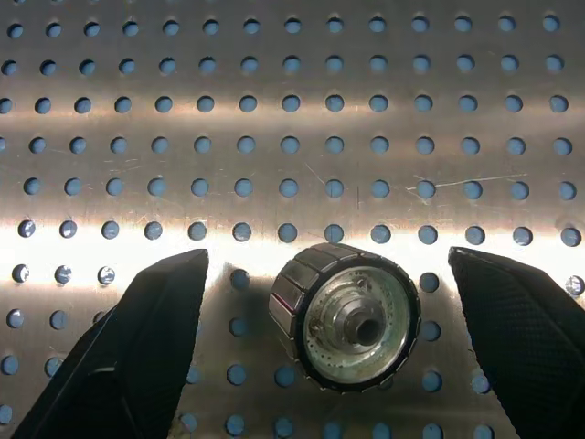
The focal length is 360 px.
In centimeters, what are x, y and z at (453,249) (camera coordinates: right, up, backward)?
(4.3, -0.8, -9.3)

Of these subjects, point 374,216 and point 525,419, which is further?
point 374,216

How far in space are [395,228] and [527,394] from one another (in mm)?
67

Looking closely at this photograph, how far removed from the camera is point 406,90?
5.47 inches

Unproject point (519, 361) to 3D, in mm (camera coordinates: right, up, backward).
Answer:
(47, -29, -72)

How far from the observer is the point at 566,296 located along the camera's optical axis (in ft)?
0.224

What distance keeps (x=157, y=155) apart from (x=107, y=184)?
0.83 inches

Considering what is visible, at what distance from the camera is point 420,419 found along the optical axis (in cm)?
11.4

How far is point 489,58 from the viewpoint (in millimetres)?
142

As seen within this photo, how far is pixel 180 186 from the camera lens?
13.2 centimetres

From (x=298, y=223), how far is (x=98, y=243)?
7.1cm

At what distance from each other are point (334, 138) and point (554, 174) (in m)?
0.082

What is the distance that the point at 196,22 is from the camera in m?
0.147

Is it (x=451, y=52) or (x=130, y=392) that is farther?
(x=451, y=52)

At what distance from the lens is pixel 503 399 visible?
7.6cm

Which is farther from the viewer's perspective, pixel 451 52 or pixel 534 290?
pixel 451 52

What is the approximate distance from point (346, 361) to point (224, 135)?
0.090m

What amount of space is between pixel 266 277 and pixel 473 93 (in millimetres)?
106

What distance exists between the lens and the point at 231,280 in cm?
12.4

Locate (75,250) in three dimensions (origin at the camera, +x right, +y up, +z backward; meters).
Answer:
(-0.075, -0.011, -0.127)

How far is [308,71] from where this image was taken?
141mm
